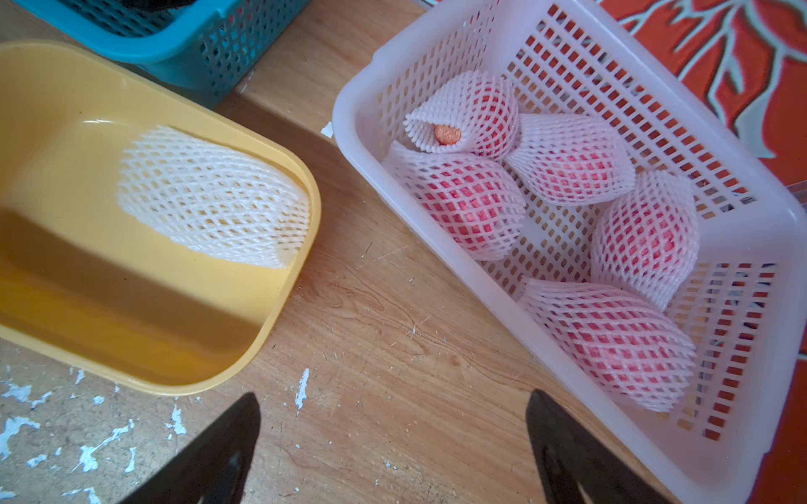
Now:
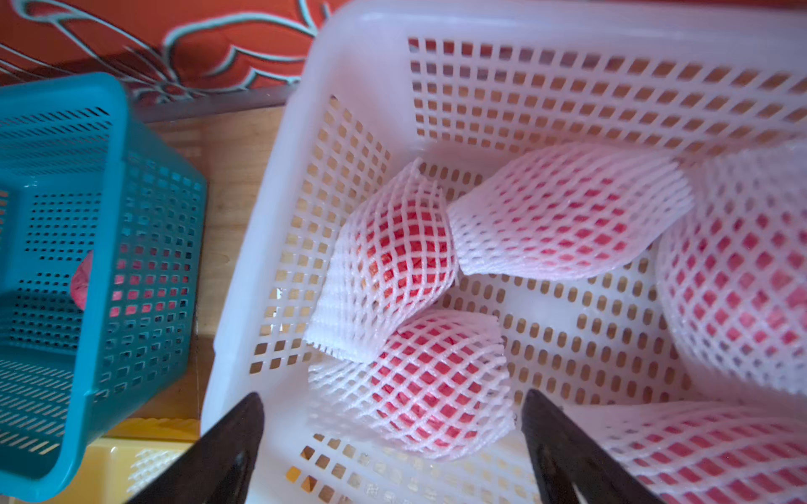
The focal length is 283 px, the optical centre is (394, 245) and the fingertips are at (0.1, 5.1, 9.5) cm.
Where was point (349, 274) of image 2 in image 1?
[458, 98]
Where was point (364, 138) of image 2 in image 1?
[485, 41]
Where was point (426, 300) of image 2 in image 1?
[492, 149]
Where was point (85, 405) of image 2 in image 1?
[210, 18]
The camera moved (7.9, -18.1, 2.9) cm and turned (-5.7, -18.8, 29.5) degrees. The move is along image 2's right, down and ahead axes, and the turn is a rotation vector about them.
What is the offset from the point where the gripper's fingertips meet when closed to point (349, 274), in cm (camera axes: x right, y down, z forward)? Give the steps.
Same point in image 1: (458, 98)
Lens distortion: small
Corrected for the turn = (458, 98) rotated by (5.7, 18.8, -29.5) degrees = (463, 5)
Parallax in y = 5 - 274 = -269 px
Pixels from centre = 5 - 245 = -240 px
Depth = (focal length × move down - pixels from centre × move ahead) / parallax = (283 × (-18.1) - (-240) × 2.9) / (-269) = (-5122.3 - (-696)) / (-269) = -4426.3 / (-269) = 16.5 cm
Right of the camera ≈ -2.6 cm
Down from the camera ≈ 1.5 cm
Offset = (right, down, depth) - fingertips = (-2.6, 1.5, 16.5) - (0.1, 5.1, 9.5) = (-2.7, -3.6, 7.0) cm
If I closed now, would that point be between the fingertips? no
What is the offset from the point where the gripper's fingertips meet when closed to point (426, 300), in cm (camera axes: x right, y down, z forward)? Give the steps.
Same point in image 1: (492, 149)
Lens distortion: small
Corrected for the turn = (492, 149) rotated by (5.7, 18.8, -29.5) degrees = (530, 28)
Parallax in y = 28 - 300 = -272 px
Pixels from centre = 28 - 245 = -217 px
Depth = (focal length × move down - pixels from centre × move ahead) / parallax = (283 × (-18.1) - (-217) × 2.9) / (-272) = (-5122.3 - (-629.3)) / (-272) = -4493 / (-272) = 16.5 cm
Right of the camera ≈ 1.8 cm
Down from the camera ≈ 3.0 cm
Offset = (right, down, depth) - fingertips = (1.8, 3.0, 16.5) - (0.1, 5.1, 9.5) = (1.7, -2.1, 7.0) cm
If I closed now, would that point be between the fingertips? no
